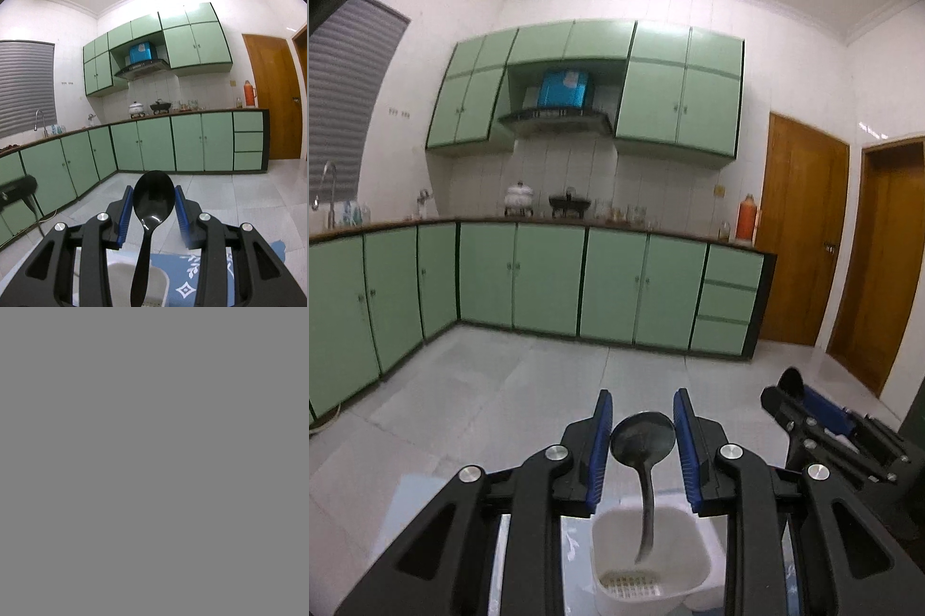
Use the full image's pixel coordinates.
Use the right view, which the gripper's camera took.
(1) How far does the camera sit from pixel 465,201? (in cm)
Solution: Roughly 221.0cm
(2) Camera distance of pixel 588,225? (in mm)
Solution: Roughly 1689mm
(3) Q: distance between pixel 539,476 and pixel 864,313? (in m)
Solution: Roughly 2.786m
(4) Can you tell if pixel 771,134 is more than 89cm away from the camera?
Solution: Yep
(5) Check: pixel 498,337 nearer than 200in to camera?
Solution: Yep
